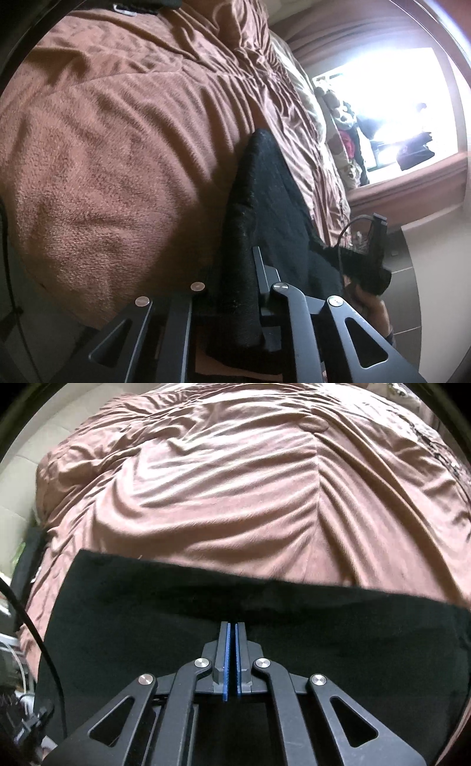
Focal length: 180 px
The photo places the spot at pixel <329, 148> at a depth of 1501 millimeters.
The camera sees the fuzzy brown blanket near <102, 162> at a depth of 86 millimeters.
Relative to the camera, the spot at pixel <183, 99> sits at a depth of 169 millimeters.
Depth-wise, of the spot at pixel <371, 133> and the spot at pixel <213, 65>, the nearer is the spot at pixel <213, 65>.
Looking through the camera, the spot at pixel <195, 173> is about 154 millimeters away.
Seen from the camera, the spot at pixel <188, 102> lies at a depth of 174 millimeters.
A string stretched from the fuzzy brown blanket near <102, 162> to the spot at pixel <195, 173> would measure 81 millimeters.
